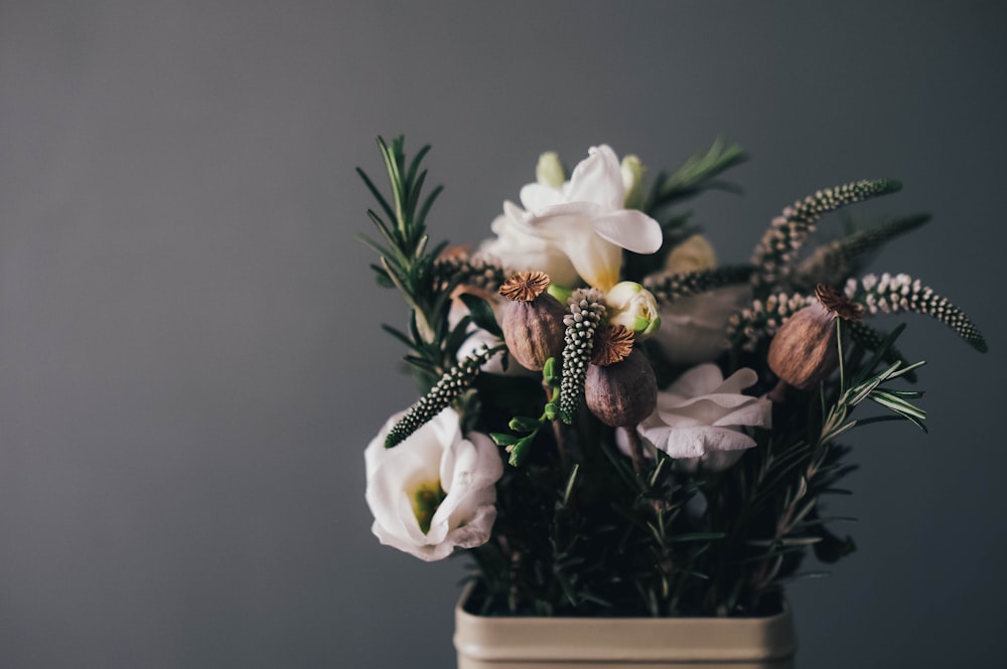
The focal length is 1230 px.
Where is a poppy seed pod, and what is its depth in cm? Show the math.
Pixel: (811, 340)
Edges: (785, 381), (839, 294)
Size in the image = √((839 − 785)² + (381 − 294)²) = 102 px
Actual size ≈ 3.8 cm
Depth = focal length × actual size / size in the image = 1230 × 3.8 / 102 = 45.8 cm
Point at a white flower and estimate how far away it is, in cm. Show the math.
Pixel: (575, 226)
Edges: (482, 248), (652, 218)
Size in the image = √((652 − 482)² + (248 − 218)²) = 173 px
Actual size ≈ 6.6 cm
Depth = focal length × actual size / size in the image = 1230 × 6.6 / 173 = 46.9 cm
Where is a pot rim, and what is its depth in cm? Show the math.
Pixel: (623, 637)
Edges: (454, 637), (793, 640)
Size in the image = √((793 − 454)² + (640 − 637)²) = 339 px
Actual size ≈ 13.2 cm
Depth = focal length × actual size / size in the image = 1230 × 13.2 / 339 = 47.9 cm
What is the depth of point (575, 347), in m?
0.42
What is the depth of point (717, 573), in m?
0.49
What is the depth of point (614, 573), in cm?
49.9
